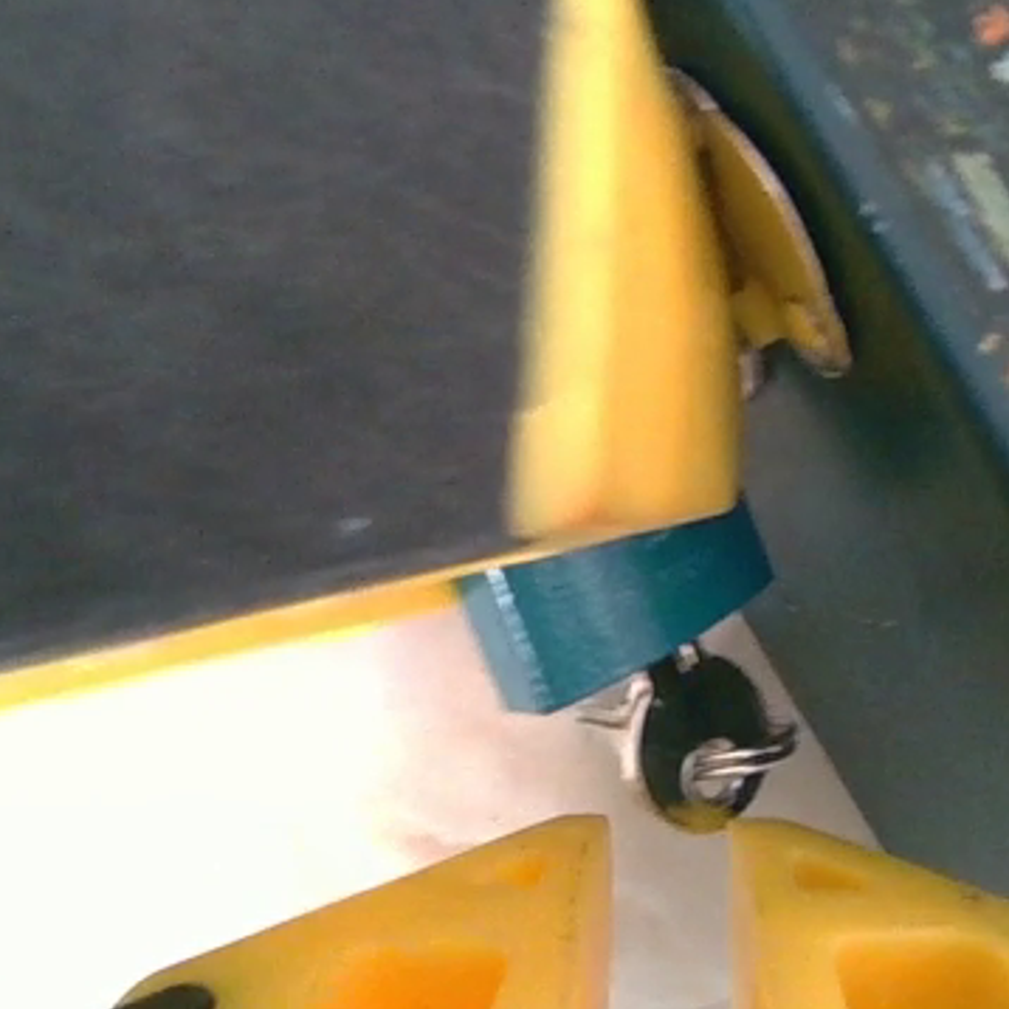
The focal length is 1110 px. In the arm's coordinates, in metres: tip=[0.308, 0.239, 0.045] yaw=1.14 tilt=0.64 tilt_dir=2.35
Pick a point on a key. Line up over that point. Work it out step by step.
Key: at (703, 742)
Where the gripper would land: (590, 798)
Error right in the picture ≈ 0.001 m
Error up in the picture ≈ 0.012 m
Picture right, in the arm's axes = (cos(yaw), sin(yaw)) = (cos(1.14), sin(1.14)) = (0.418, 0.909)
Picture up, in the arm's axes = (-sin(yaw), cos(yaw)) = (-0.909, 0.418)
Move = error right · picture right + error up · picture up = 0.001 · (0.418, 0.909) + 0.012 · (-0.909, 0.418) = (-0.010, 0.006) m
Target = tip + move = (0.308, 0.239) + (-0.010, 0.006) = (0.298, 0.245) m
Length of the move = √((-0.010)² + 0.006²) = 0.012 m
Lined up already (within 0.02 m)? 0.012 < 0.02, so yes
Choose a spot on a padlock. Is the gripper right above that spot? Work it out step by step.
Padlock: at (610, 601)
Where the gripper would land: (590, 798)
Error right in the picture ≈ -0.010 m
Error up in the picture ≈ 0.023 m
Picture right, in the arm's axes = (cos(yaw), sin(yaw)) = (cos(1.14), sin(1.14)) = (0.418, 0.909)
Picture up, in the arm's axes = (-sin(yaw), cos(yaw)) = (-0.909, 0.418)
Move = error right · picture right + error up · picture up = -0.010 · (0.418, 0.909) + 0.023 · (-0.909, 0.418) = (-0.025, 0.001) m
Target = tip + move = (0.308, 0.239) + (-0.025, 0.001) = (0.283, 0.240) m
Length of the move = √((-0.025)² + 0.001²) = 0.025 m
Lined up (within 0.02 m)? 0.025 ≥ 0.02, so no
